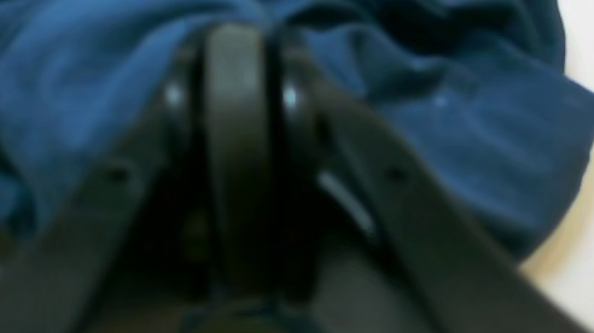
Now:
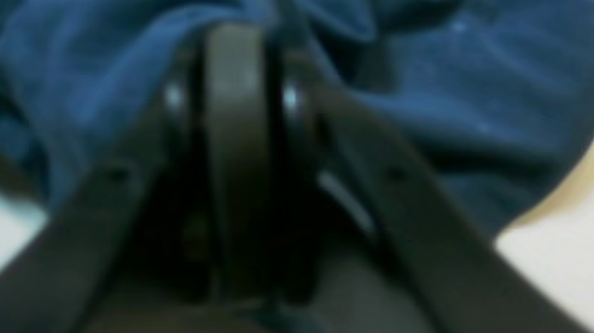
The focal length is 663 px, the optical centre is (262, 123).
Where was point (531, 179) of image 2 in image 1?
[509, 247]
